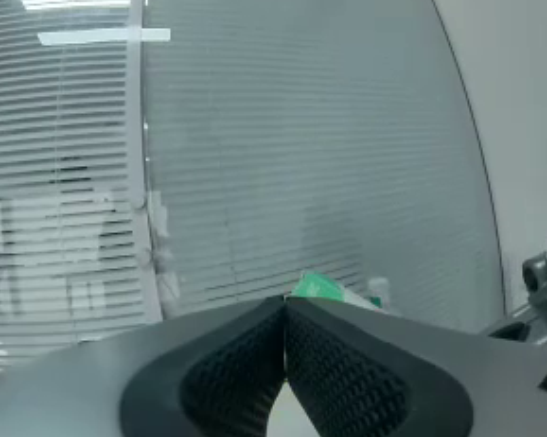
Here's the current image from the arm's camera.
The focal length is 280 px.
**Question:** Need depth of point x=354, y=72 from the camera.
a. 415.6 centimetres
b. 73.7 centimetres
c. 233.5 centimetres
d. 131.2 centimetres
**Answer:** b.

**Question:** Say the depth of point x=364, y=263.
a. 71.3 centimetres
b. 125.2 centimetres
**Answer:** a.

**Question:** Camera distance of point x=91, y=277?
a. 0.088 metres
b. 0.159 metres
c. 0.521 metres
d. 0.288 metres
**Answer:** c.

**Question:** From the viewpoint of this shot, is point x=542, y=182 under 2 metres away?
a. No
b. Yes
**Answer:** b.

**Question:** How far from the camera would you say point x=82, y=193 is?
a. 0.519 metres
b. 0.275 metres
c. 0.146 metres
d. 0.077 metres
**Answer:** a.

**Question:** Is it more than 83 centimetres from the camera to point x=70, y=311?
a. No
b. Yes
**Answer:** a.

